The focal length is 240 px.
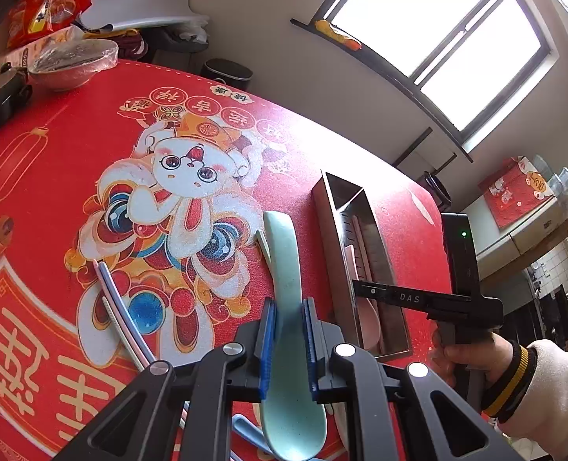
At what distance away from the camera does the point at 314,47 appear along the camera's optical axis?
0.926 meters

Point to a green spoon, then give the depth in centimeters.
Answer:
(287, 334), 11.0 centimeters

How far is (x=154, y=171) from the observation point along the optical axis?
265 mm

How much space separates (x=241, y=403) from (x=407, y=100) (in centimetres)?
151.0

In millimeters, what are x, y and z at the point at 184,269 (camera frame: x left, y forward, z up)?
(98, 220, -38)

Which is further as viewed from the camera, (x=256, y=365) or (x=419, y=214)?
(x=419, y=214)

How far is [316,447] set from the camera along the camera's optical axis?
0.295 ft

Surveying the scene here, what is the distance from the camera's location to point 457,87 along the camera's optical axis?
1.091m

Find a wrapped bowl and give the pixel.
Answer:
[74,61]

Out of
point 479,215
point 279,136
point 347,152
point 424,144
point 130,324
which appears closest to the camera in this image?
point 130,324

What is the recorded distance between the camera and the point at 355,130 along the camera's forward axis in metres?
1.312

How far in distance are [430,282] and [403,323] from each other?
8.83 inches

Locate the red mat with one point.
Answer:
(54,168)

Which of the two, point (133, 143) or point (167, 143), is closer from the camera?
point (133, 143)

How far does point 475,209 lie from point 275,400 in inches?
82.87

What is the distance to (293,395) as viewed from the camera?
0.329 ft

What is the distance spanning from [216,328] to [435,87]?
68.27 inches

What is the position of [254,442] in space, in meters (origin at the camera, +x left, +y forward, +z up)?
(0.026, 0.146, -0.181)

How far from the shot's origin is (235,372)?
0.233 feet

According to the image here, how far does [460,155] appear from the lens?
135.7 centimetres
